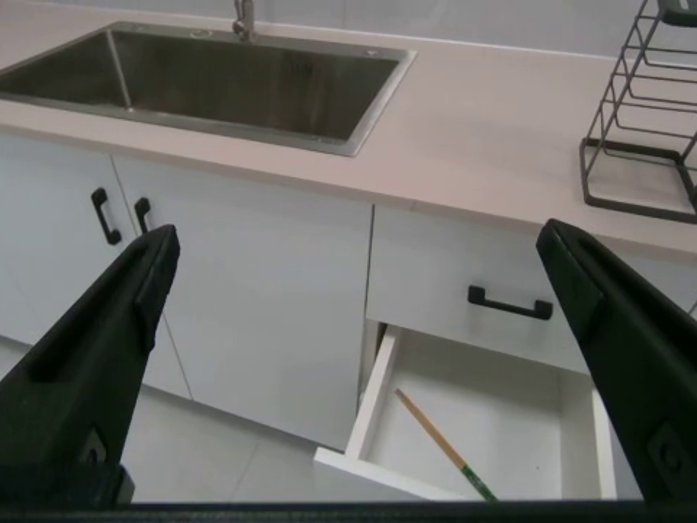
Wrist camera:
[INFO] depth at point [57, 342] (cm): 8.2
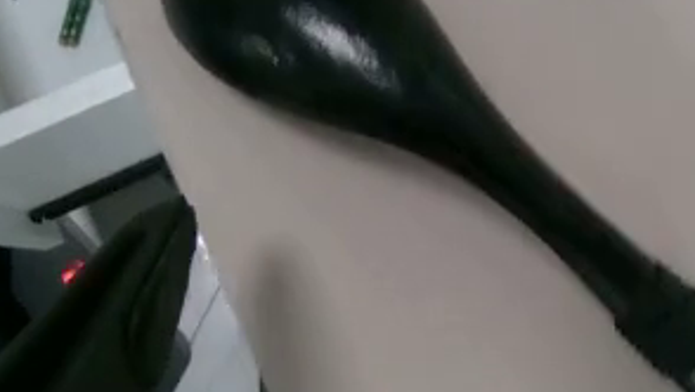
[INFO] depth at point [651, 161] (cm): 15.2
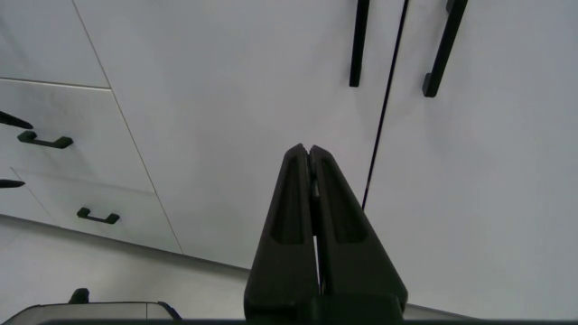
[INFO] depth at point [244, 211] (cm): 54.7
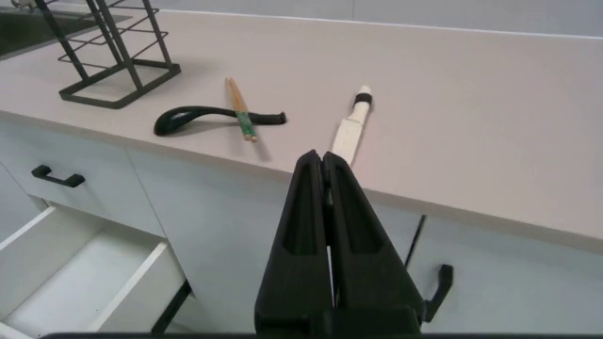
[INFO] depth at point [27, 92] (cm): 50.0
